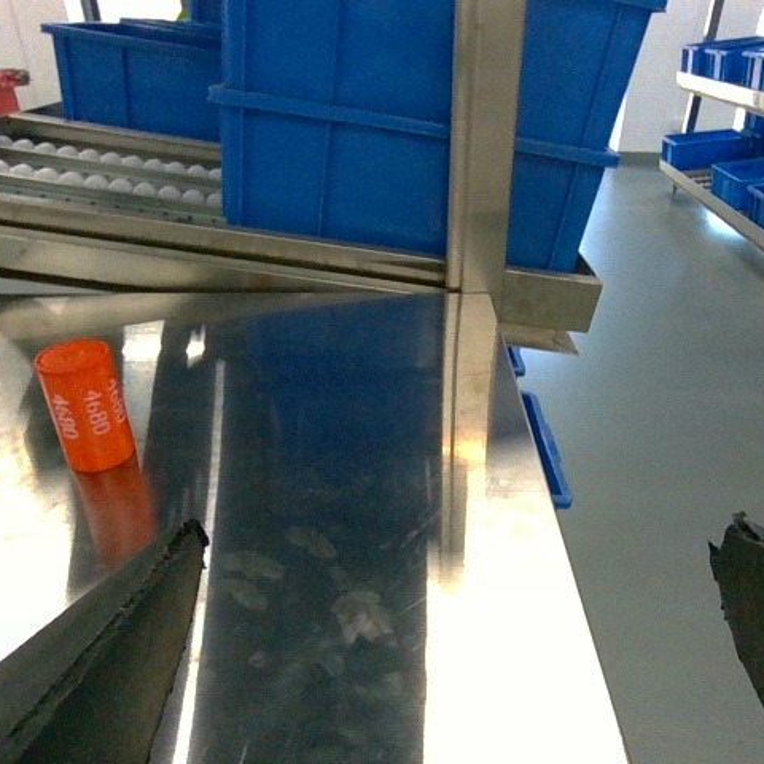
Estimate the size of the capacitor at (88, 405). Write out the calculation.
Physical size ≈ 9.4 cm
Opposite edges: (68, 341), (108, 470)
Apparent size = √((108 − 68)² + (470 − 341)²) = 135 px
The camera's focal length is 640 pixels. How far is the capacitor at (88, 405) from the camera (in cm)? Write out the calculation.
Distance = focal length × physical size ÷ apparent size = 640 × 9.4 ÷ 135 = 44.6 cm
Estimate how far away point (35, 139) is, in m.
1.116
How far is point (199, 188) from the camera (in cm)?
100.7
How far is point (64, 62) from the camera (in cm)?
111.1
